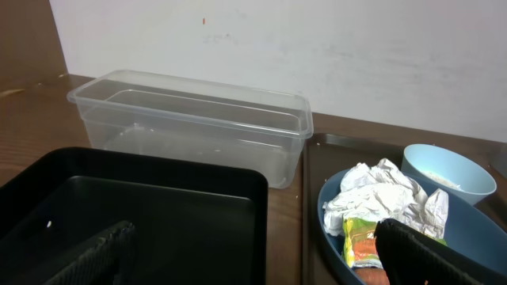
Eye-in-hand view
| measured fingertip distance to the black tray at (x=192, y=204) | 24 cm |
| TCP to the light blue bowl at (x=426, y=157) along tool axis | 30 cm |
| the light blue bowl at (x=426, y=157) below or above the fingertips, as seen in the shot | above |
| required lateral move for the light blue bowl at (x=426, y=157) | right |
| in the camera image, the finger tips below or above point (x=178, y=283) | above |
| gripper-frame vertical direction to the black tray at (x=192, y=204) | down |
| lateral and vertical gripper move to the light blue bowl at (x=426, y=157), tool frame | right 28 cm, then down 14 cm |
